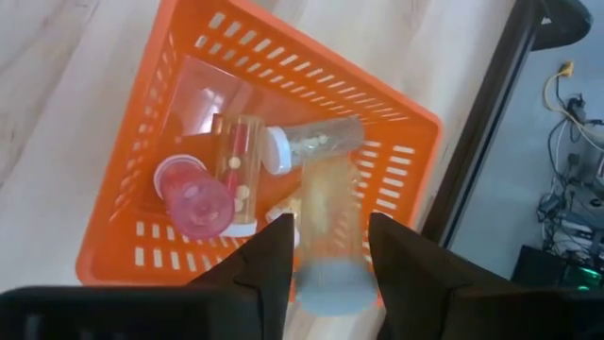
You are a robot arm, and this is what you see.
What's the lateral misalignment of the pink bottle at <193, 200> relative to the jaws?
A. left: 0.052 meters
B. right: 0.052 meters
A.
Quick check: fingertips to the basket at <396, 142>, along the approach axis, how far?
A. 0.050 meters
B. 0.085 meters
B.
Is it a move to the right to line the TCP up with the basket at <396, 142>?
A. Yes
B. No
A.
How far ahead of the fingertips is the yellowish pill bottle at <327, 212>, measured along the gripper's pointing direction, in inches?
0.2 inches.
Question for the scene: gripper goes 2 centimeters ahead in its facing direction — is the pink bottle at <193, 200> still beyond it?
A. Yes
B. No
B.
